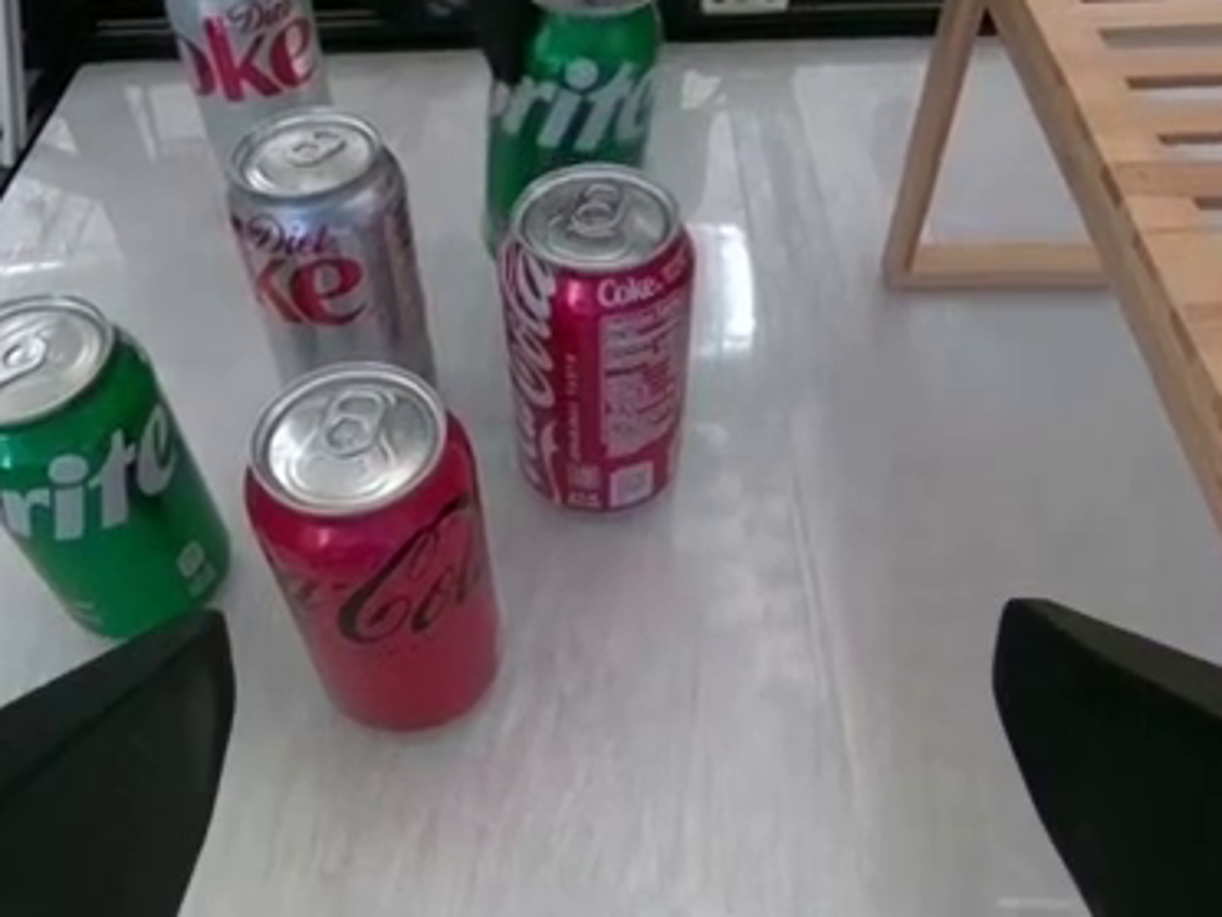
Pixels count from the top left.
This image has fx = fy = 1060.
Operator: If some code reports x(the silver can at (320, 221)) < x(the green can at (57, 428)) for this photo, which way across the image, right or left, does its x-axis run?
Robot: Left
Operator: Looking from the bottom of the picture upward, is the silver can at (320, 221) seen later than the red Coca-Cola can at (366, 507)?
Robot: Yes
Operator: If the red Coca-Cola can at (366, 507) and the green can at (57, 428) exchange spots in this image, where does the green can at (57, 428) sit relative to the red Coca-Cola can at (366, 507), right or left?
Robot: Right
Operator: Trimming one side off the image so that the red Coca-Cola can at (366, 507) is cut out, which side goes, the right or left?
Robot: Left
